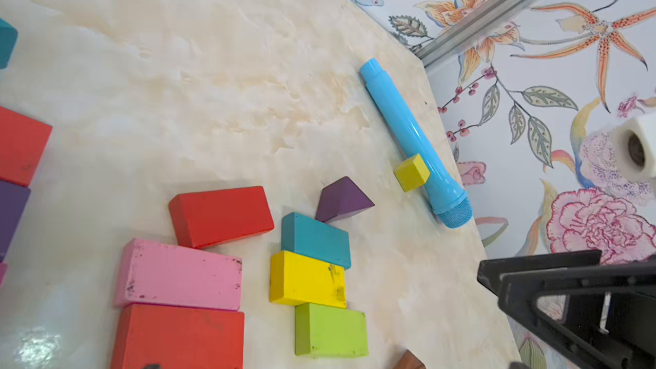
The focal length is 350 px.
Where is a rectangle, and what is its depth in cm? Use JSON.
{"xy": [168, 274], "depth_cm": 17.2}
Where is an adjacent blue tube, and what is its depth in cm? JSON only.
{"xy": [445, 193], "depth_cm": 44.1}
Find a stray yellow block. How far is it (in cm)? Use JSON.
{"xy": [305, 280], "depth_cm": 23.5}
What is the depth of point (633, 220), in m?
0.50
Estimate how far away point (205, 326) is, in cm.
17.6
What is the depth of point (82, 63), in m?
0.19
